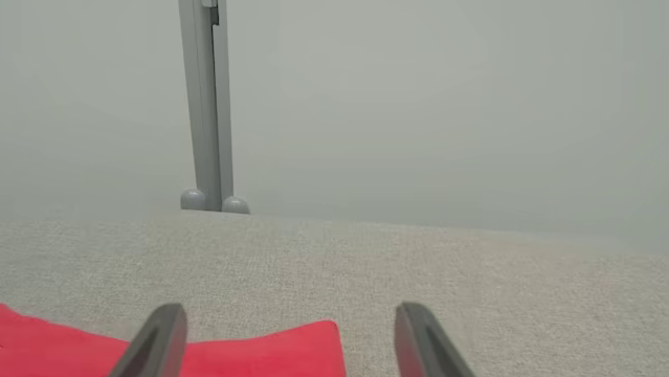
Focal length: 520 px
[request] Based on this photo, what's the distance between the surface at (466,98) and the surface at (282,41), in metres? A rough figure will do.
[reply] 0.25 metres
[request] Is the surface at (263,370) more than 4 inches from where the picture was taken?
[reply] yes
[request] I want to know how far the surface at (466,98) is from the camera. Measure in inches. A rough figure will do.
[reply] 28 inches
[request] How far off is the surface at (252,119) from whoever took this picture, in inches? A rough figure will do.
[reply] 29 inches
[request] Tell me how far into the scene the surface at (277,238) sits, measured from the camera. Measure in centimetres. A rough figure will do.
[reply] 41 centimetres
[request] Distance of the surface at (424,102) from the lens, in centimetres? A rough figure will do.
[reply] 71 centimetres
